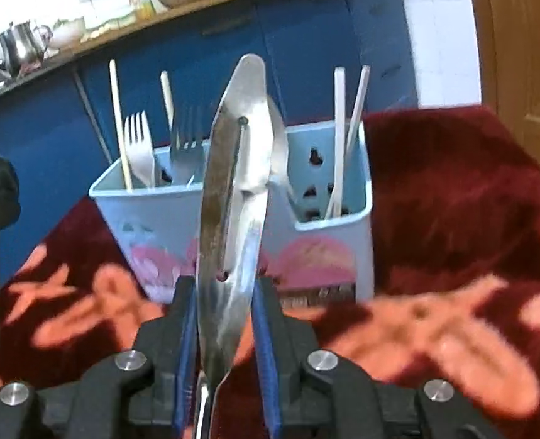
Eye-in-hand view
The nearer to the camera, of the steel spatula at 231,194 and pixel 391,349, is the steel spatula at 231,194.
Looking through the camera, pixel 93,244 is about 39.9 cm away.
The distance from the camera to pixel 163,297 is 29.8 cm.
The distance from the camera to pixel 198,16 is 74.6 cm.
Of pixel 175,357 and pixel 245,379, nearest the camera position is pixel 175,357.
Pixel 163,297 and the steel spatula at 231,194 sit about 20.3 cm from each other.
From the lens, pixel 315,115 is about 109.0 cm away.
